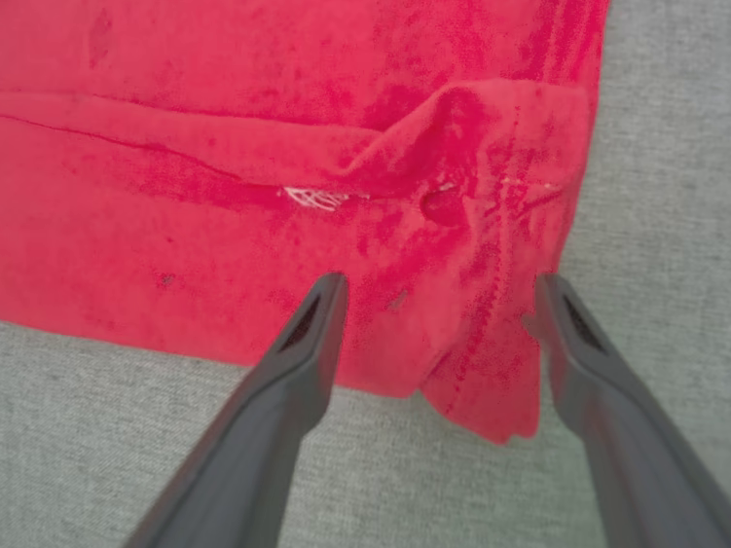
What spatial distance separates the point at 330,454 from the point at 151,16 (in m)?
0.158

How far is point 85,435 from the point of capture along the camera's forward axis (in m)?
0.163

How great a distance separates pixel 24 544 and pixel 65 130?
137 mm

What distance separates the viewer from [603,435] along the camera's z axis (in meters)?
0.071

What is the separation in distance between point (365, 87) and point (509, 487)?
0.409 feet

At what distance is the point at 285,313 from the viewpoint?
5.69 inches

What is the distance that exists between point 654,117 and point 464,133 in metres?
0.060

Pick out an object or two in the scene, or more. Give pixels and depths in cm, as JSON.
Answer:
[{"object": "garment", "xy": [105, 31], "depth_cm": 17.6}]

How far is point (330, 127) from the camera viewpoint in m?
0.140

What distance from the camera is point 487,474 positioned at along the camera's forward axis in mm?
131

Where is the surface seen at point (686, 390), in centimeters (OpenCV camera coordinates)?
(8.7, 3.2, 12.0)

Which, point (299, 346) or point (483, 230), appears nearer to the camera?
point (299, 346)

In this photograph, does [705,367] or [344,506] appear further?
[344,506]

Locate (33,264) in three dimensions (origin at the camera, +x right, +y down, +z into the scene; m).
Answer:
(-0.107, -0.003, 0.169)

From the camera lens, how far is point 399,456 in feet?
0.449

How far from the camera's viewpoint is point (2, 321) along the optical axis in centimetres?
17.5

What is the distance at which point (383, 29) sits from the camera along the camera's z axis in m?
0.148

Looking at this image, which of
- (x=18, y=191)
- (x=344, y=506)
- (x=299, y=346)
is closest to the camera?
(x=299, y=346)
